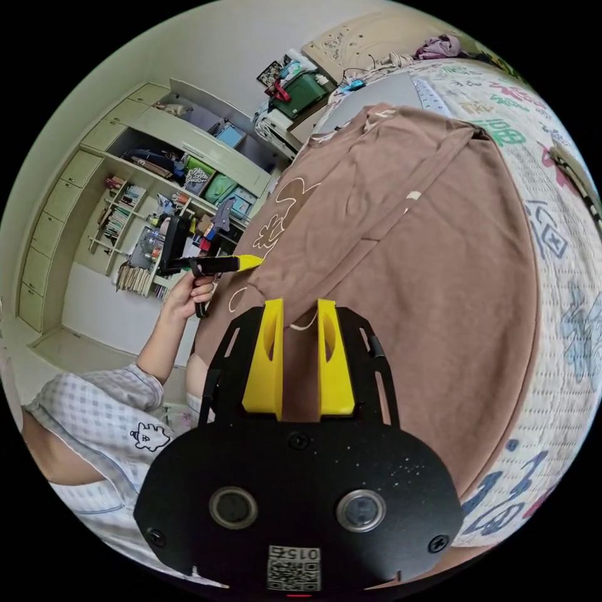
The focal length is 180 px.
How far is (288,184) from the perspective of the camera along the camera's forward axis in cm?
54.2

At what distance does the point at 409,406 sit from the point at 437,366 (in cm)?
4.3

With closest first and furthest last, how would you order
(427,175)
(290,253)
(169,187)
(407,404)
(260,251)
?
(407,404) < (427,175) < (290,253) < (260,251) < (169,187)

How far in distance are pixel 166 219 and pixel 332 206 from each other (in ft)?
8.664

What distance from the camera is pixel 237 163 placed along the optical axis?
7.031ft

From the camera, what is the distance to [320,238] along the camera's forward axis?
29.0 cm

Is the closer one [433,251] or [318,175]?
[433,251]

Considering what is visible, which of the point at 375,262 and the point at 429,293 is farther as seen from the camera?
the point at 375,262

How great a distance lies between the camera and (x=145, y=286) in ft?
5.585

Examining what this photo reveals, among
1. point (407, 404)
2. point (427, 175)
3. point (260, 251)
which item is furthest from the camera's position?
point (260, 251)

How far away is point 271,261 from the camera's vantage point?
15.20 inches

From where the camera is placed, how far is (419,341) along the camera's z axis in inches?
5.49

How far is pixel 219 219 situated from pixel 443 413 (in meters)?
2.263

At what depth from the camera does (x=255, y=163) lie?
7.800ft

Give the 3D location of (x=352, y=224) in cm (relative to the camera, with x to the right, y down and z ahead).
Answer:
(7.7, -12.4, 24.6)

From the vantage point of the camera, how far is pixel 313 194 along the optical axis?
0.372m

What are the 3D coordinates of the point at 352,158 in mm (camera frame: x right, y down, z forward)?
(117, -340, 315)

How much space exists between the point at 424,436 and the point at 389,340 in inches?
3.89

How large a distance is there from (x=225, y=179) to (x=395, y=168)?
2855mm

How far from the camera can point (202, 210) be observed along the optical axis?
207.1 cm

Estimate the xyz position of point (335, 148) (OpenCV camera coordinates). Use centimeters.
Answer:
(10.1, -47.4, 40.2)

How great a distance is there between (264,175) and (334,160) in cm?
287.9

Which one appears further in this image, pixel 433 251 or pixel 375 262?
pixel 375 262
